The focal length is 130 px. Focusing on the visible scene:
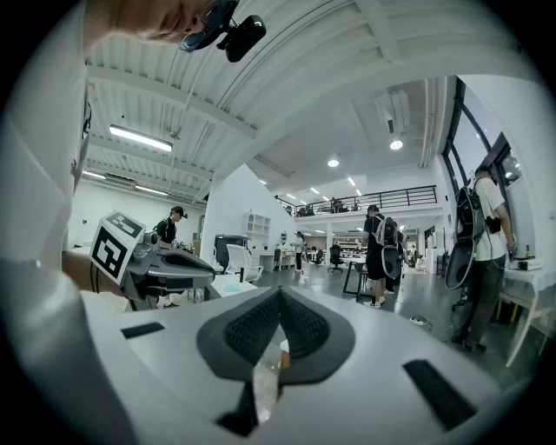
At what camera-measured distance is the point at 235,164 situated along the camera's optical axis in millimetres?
2411

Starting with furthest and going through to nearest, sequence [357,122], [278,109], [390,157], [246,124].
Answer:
1. [390,157]
2. [357,122]
3. [246,124]
4. [278,109]

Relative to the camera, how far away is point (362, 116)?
3.75 m

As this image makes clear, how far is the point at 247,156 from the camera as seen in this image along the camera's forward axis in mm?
2120

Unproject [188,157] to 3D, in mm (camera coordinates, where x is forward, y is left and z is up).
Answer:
(2521, 2160, 1506)

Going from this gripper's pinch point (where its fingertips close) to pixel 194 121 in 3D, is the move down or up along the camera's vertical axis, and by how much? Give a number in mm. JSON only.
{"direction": "up", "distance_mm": 1646}

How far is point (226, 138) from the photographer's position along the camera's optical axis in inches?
79.30

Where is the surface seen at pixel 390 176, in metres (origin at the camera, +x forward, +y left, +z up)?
(5.196, -5.467, 2.243)

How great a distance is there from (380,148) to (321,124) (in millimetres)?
3211

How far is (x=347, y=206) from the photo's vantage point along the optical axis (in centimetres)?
696.9

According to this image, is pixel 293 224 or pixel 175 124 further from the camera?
pixel 293 224

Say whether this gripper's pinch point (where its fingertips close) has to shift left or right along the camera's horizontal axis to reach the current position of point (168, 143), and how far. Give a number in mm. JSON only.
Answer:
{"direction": "left", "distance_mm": 1812}

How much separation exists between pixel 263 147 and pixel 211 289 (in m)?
2.11

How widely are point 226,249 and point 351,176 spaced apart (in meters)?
7.17

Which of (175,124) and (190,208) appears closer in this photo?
(175,124)

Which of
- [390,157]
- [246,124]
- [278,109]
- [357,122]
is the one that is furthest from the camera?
[390,157]

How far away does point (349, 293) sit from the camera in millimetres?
2500

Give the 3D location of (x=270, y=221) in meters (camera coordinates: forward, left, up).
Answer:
(5.153, 0.384, 0.031)

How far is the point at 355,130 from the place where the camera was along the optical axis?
4494mm

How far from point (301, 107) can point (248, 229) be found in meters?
3.68

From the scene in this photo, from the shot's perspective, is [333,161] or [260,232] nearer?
[260,232]

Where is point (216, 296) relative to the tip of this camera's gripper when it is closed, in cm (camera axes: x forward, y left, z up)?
(106.7, 65.1, -72.3)

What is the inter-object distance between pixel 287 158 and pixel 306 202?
148.02 inches

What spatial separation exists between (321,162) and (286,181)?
2.87 metres

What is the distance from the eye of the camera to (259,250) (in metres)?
4.39

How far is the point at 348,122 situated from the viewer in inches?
164.25

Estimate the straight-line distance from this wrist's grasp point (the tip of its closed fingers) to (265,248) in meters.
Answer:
4.70
